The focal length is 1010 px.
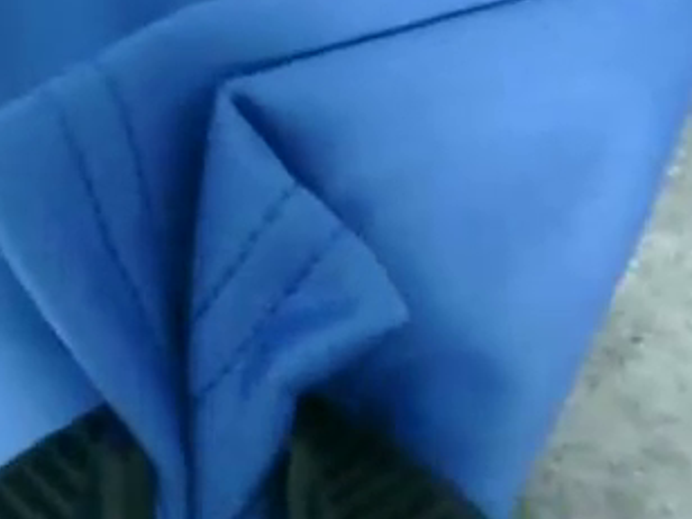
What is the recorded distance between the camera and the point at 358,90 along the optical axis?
118 mm

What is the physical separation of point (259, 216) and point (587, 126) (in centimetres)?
3.8

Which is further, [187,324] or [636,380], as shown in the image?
[636,380]

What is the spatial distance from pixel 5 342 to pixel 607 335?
0.081m

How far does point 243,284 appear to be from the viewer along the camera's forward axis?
4.72 inches

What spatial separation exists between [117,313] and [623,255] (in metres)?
0.060

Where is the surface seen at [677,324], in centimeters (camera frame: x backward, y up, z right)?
(-14.2, -0.9, 4.3)

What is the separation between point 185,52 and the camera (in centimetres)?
11.5

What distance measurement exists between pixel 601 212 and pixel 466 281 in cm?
1.7

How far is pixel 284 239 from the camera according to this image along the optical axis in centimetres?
11.9

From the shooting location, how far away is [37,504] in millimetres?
106

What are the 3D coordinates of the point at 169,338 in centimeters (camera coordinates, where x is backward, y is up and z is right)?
(-12.3, -1.0, -2.2)

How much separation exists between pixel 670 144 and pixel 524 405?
35 mm

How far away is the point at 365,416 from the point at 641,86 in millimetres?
51

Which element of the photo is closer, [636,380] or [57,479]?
[57,479]

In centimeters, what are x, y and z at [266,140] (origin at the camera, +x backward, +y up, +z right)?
(-11.9, 1.4, -0.9)

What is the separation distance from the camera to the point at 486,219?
0.122 m

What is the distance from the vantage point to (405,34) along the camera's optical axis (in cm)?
11.7

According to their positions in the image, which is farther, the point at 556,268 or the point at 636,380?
the point at 636,380

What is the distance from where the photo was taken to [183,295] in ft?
0.404

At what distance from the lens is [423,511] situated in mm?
108
